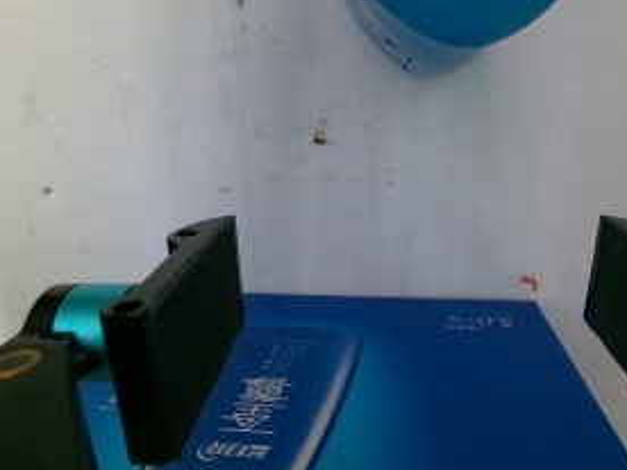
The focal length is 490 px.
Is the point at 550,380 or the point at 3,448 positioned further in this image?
the point at 550,380

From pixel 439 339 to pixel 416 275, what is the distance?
51mm

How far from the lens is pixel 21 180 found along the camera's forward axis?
0.952 feet

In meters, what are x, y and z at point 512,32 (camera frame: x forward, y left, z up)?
(0.097, -0.041, 0.042)

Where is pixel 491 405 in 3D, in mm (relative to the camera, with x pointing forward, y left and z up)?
(172, -65, -62)

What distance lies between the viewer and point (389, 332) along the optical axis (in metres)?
0.231

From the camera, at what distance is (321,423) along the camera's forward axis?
0.168 metres

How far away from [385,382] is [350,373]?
1.5 cm

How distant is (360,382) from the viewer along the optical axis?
191 mm

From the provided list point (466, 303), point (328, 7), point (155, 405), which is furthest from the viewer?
point (466, 303)

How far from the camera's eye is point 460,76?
0.235 m

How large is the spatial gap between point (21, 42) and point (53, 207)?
3.40 inches

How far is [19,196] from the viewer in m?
0.293

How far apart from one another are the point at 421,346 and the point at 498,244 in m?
0.077

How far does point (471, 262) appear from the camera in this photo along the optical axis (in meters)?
0.259

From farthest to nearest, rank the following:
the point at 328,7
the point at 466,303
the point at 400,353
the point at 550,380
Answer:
the point at 466,303, the point at 328,7, the point at 400,353, the point at 550,380

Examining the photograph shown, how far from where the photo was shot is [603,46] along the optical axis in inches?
8.67

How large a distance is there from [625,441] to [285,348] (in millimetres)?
217

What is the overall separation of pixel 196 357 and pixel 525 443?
0.391 ft

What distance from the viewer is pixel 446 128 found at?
0.243m

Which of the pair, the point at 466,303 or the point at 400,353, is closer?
the point at 400,353

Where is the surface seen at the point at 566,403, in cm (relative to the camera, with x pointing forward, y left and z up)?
(17.1, -9.3, -6.2)

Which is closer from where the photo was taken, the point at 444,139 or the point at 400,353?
the point at 400,353
